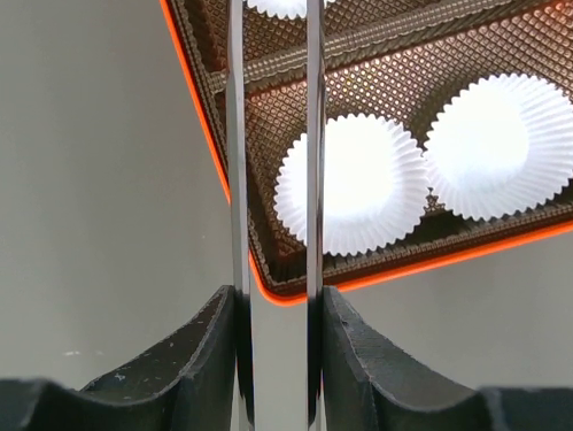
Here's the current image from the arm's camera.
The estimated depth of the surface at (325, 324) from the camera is 12.2 centimeters.
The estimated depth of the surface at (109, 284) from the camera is 27.3 centimeters.
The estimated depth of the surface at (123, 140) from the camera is 25.5 centimeters.
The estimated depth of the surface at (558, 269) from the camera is 26.3 centimeters.
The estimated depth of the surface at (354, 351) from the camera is 9.0 centimeters.
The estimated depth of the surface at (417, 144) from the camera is 21.9 centimeters.
